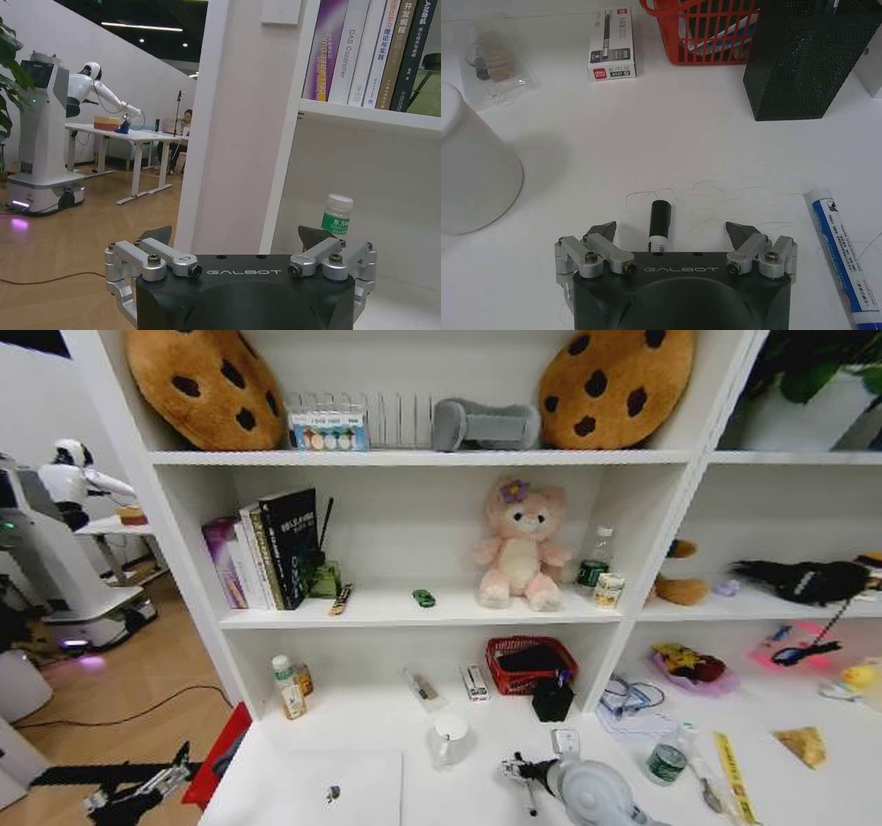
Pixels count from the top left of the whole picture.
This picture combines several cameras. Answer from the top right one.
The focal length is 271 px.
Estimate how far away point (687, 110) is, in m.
0.303
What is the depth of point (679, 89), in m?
0.323
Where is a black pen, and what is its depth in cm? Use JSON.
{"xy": [659, 223], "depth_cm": 21.2}
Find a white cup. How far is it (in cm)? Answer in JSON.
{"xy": [471, 172], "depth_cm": 19.7}
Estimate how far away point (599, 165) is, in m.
0.265
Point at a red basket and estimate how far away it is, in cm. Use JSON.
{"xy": [707, 37], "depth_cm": 30.6}
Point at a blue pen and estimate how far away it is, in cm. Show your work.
Location: (844, 243)
Opposite edges: (834, 270), (858, 260)
Size in the image = sqrt((858 - 834)^2 + (270 - 260)^2) = 26 px
Real size: about 1.7 cm
Distance from the camera = focal length * real size / size in the image = 271 * 1.7 / 26 = 17.7 cm
